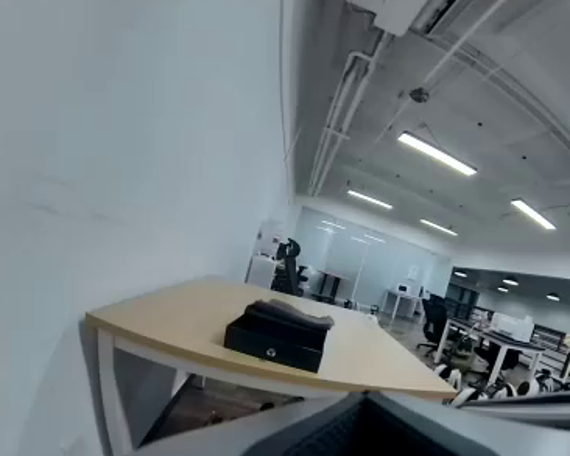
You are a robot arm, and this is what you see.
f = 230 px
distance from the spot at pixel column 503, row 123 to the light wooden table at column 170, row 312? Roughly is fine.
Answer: Approximately 363 centimeters
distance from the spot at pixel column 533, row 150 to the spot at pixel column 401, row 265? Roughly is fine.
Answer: Approximately 312 centimeters
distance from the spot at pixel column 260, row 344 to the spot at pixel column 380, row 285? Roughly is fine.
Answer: Approximately 439 centimeters
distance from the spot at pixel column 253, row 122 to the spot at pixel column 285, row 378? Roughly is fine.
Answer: Approximately 137 centimeters
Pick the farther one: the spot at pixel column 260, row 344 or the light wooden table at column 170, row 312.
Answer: The light wooden table at column 170, row 312
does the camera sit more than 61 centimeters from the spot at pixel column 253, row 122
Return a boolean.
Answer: True
